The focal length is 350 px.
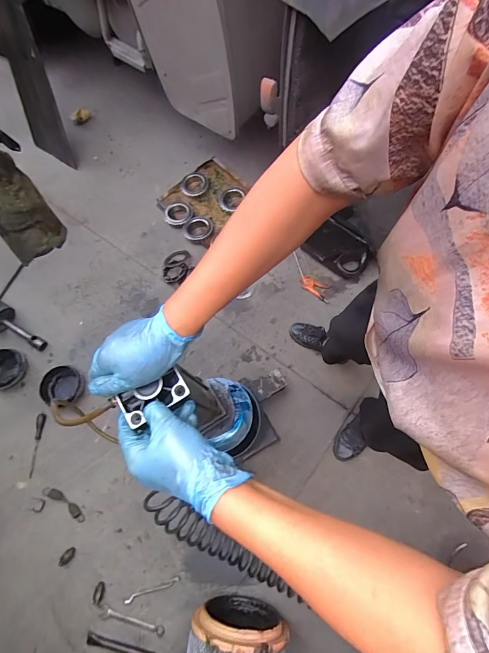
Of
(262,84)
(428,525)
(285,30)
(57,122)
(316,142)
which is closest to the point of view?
(316,142)

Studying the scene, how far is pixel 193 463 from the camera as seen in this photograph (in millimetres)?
329

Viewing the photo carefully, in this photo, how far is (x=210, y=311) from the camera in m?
0.370

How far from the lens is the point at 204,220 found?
63.54 inches

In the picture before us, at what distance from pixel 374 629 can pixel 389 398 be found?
16.9 cm

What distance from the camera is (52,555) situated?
124.6 cm

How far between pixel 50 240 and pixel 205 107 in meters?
0.736

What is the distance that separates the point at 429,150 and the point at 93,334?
1501mm

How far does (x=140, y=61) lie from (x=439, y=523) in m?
1.928

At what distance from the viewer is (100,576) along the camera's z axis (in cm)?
120.7

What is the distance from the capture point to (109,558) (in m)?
1.221

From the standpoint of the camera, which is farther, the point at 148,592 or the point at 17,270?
the point at 17,270

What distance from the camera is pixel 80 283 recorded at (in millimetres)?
1606

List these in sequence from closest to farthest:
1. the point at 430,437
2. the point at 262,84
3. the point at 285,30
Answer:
the point at 430,437, the point at 285,30, the point at 262,84

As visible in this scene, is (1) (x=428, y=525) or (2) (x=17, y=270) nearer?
(1) (x=428, y=525)

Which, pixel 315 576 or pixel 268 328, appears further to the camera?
pixel 268 328

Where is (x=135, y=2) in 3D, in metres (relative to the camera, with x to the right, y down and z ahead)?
(-0.343, -1.027, 1.086)

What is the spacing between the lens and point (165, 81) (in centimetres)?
126.4

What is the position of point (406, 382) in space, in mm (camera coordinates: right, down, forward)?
(144, 49, 305)

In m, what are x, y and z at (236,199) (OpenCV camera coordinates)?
(-0.035, -0.613, 1.666)

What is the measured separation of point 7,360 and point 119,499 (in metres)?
0.738

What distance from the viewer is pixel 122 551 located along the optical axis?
1226mm

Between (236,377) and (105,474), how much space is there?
588 millimetres
